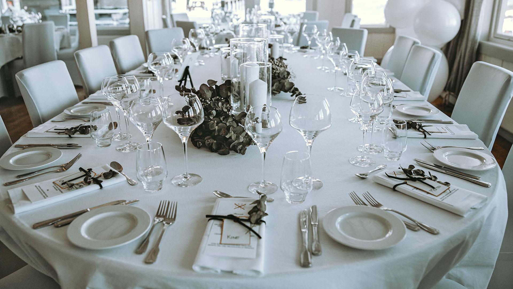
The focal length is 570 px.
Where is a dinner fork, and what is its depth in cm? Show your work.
Pixel: (383, 207)
Opposite edges: (363, 196), (438, 233)
Apparent size = √((438 - 363)² + (233 - 196)²) = 84 px
True size ≈ 18.0 cm
Depth = focal length × true size / apparent size = 570 × 18.0 / 84 = 122.1 cm
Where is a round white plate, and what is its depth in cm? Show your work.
Pixel: (109, 227)
Opposite edges: (67, 234), (151, 218)
Apparent size = √((151 - 67)² + (234 - 218)²) = 86 px
True size ≈ 16.9 cm
Depth = focal length × true size / apparent size = 570 × 16.9 / 86 = 112.0 cm
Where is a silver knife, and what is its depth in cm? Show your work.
Pixel: (72, 215)
Opposite edges: (32, 227), (124, 199)
Apparent size = √((124 - 32)² + (227 - 199)²) = 96 px
True size ≈ 19.6 cm
Depth = focal length × true size / apparent size = 570 × 19.6 / 96 = 116.4 cm
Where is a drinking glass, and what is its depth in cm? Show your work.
Pixel: (184, 125)
Opposite edges: (182, 92), (187, 186)
Apparent size = √((187 - 182)² + (186 - 92)²) = 94 px
True size ≈ 22.0 cm
Depth = focal length × true size / apparent size = 570 × 22.0 / 94 = 133.4 cm
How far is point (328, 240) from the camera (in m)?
1.11
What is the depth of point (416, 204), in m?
1.24
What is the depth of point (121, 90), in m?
1.58
